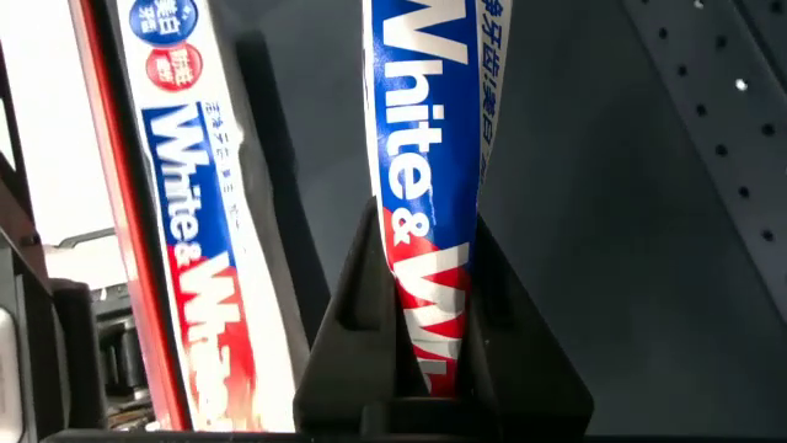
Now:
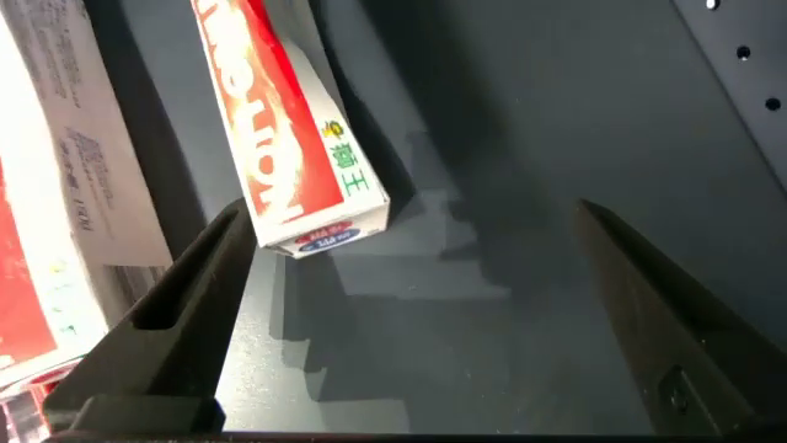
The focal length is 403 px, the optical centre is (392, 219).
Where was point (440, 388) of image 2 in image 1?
out of view
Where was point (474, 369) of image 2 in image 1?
out of view
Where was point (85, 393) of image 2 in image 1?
on the gripper
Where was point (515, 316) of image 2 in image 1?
out of view
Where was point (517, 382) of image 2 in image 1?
out of view
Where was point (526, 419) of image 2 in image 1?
out of view
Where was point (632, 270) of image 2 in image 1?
on the gripper
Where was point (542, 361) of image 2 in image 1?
out of view
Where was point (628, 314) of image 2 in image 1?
on the gripper
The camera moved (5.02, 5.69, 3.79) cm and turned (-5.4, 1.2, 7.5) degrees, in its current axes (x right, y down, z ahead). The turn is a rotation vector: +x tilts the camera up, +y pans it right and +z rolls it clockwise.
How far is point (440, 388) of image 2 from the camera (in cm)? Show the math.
Match in image 1: out of view, so can't triangulate
Estimated depth ≈ 15.9 cm
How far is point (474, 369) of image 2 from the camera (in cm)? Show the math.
Match in image 1: out of view, so can't triangulate
Estimated depth ≈ 16.2 cm
